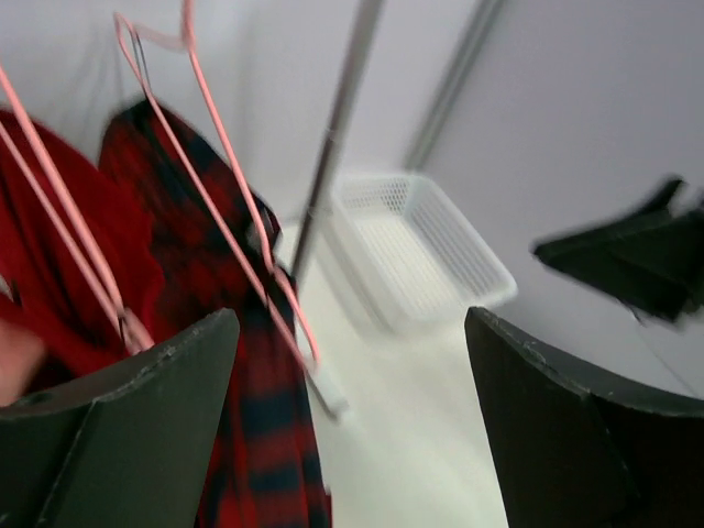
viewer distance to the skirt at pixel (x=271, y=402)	34.7 cm
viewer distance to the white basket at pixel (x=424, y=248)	95.1 cm
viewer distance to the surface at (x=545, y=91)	74.8 cm
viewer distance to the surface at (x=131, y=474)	8.1 cm
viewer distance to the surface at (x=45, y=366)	30.9 cm
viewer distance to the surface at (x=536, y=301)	87.5 cm
